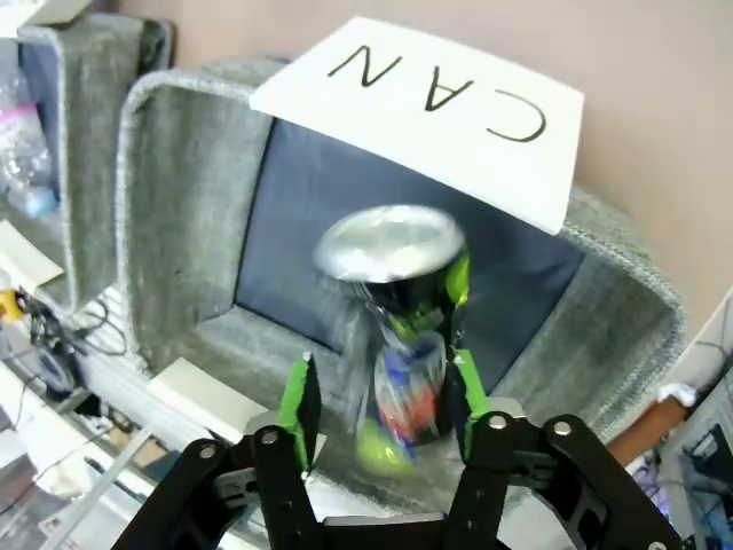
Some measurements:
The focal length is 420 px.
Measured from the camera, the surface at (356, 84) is 153 mm away.
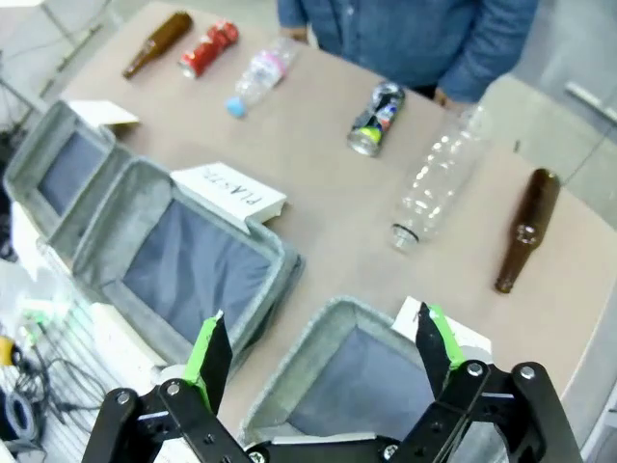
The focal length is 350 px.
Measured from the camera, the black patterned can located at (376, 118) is 493 mm away.
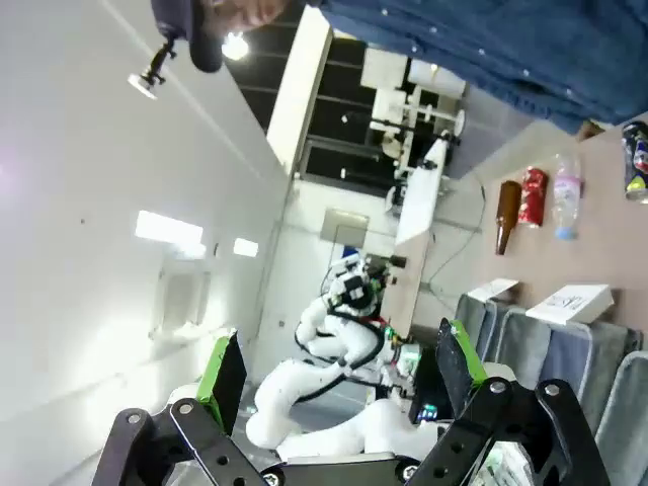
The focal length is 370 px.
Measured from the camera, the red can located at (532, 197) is 699 mm away.
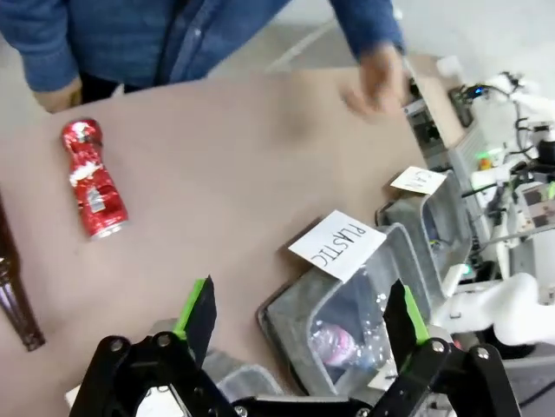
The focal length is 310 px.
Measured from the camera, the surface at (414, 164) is 789 mm away.
